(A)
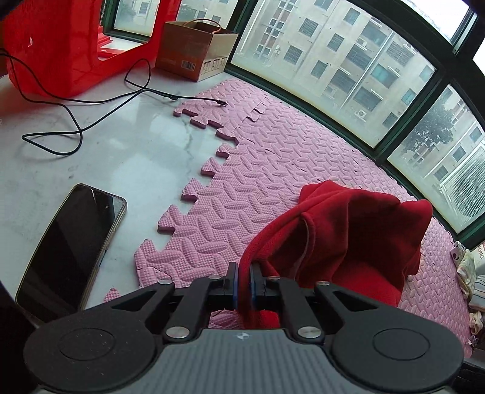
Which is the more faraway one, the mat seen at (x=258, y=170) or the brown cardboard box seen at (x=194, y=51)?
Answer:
The brown cardboard box.
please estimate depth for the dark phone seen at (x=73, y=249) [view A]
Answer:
17.6 cm.
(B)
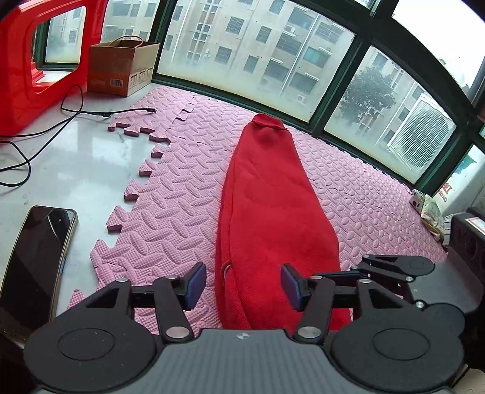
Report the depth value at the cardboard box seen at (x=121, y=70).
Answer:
Approximately 42.8 cm.
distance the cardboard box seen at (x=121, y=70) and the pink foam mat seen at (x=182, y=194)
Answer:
approx 42.8 cm
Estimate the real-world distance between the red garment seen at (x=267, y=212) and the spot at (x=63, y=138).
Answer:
Close to 39.5 cm.
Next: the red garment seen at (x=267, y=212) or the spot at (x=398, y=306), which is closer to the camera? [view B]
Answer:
The spot at (x=398, y=306).
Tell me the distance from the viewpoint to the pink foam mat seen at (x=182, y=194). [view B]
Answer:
Around 30.5 cm.
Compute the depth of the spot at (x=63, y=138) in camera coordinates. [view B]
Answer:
Maybe 30.4 cm.
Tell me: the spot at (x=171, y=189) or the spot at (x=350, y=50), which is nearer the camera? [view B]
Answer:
The spot at (x=171, y=189) sits closer.
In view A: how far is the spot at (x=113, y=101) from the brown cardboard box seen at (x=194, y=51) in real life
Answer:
About 24.3 cm, straight-line.
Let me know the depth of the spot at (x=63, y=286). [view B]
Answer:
Somewhere near 16.6 cm.
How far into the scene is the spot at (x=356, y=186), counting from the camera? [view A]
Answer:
Its depth is about 46.4 cm.
